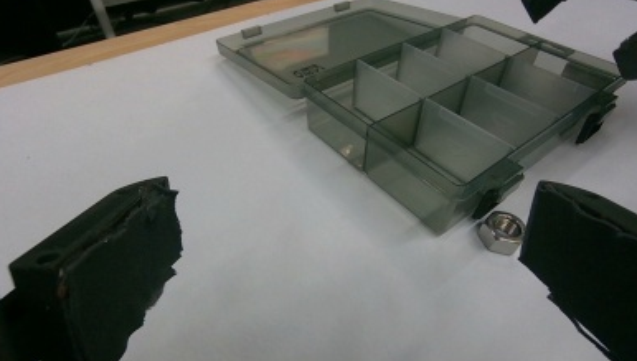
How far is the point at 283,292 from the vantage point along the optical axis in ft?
0.59

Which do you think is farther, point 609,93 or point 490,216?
point 609,93

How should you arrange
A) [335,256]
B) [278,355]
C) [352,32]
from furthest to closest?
[352,32], [335,256], [278,355]

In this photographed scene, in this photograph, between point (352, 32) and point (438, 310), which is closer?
point (438, 310)

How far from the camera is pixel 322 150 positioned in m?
0.25

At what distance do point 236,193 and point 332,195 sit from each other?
6.0 cm

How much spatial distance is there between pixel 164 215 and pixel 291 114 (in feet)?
0.69

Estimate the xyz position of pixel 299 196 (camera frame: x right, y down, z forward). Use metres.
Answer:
(-0.012, 0.010, 0.223)

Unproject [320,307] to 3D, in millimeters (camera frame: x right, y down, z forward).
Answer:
(1, 62, 174)

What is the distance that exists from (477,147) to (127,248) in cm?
19.7

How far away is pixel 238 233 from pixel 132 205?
0.13 meters

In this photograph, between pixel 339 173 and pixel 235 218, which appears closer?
pixel 235 218

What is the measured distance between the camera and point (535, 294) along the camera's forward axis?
0.18 metres

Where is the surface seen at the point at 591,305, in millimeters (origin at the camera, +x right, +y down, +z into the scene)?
(55, 25, 72)

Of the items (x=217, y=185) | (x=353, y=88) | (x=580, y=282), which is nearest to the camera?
(x=580, y=282)

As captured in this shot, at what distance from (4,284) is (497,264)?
25.6cm

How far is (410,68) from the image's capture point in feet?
0.94

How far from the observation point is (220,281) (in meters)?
0.18

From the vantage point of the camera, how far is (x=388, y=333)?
166mm

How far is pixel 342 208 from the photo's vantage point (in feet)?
0.71

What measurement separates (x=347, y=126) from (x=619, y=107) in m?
0.25

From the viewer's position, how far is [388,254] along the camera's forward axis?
0.20m

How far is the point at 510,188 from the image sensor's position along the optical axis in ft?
0.64
